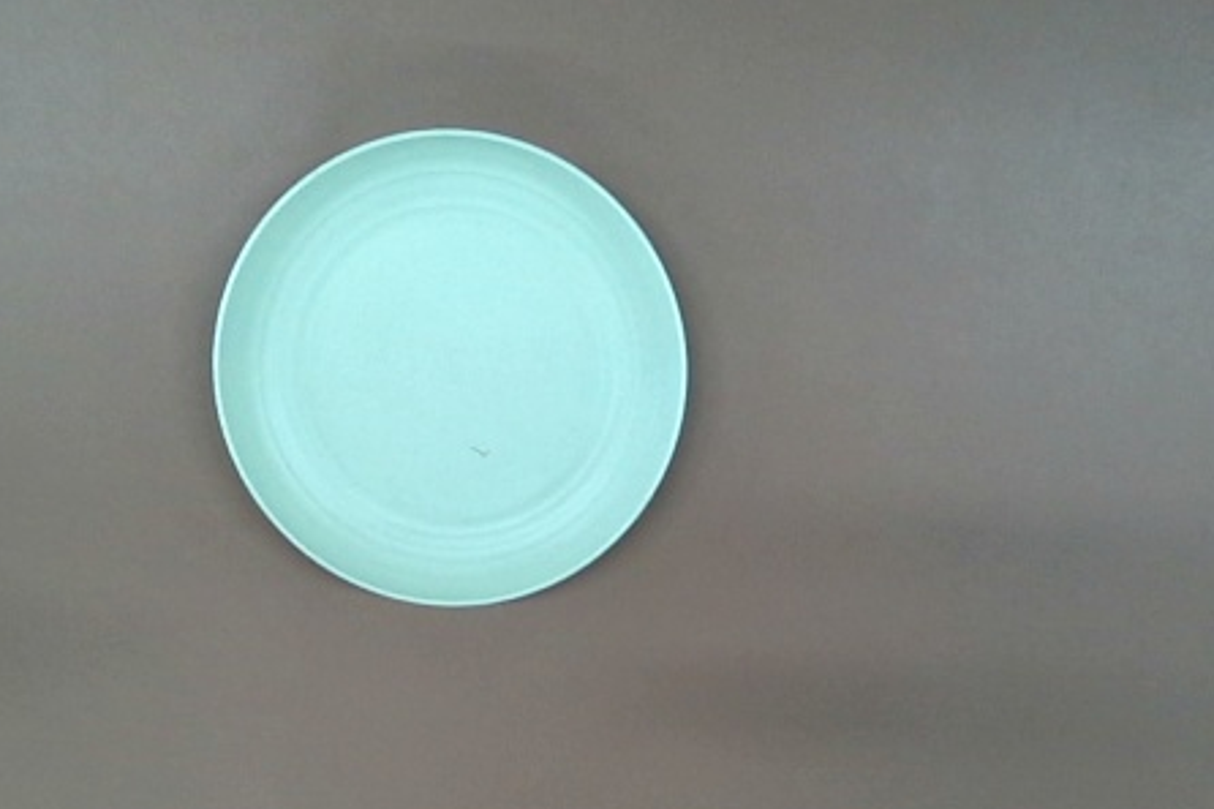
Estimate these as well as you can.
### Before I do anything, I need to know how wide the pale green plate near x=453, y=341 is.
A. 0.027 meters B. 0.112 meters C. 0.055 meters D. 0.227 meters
D

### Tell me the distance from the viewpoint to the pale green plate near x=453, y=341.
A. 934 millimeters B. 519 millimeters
B

